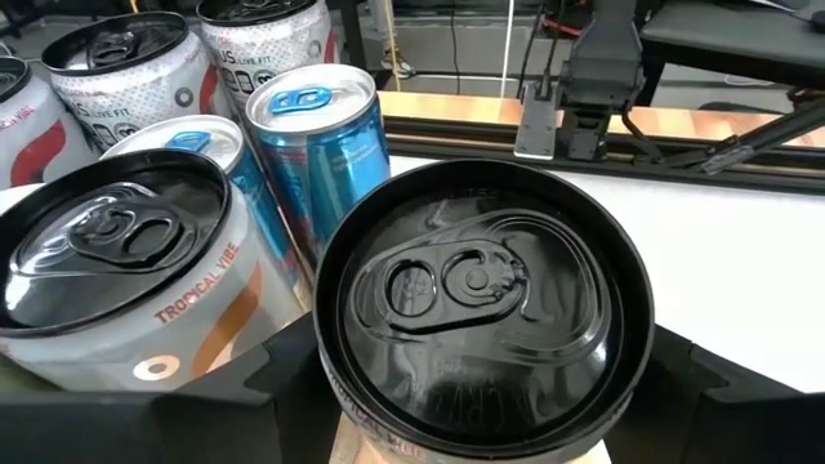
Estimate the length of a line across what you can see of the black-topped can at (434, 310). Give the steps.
True size ≈ 6.2 cm
Edges: (315, 309), (652, 313)
Size in pixels = √((652 - 315)² + (313 - 309)²) = 337 px
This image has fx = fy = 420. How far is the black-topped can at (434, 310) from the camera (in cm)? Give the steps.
Distance = focal length · true size / size in pixels = 420 · 6.2 / 337 = 7.7 cm
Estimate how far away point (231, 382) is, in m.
0.06
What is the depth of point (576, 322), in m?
0.08
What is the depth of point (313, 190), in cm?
16.9
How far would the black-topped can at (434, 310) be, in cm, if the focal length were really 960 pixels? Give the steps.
Distance = focal length · true size / size in pixels = 960 · 6.2 / 337 = 17.7 cm
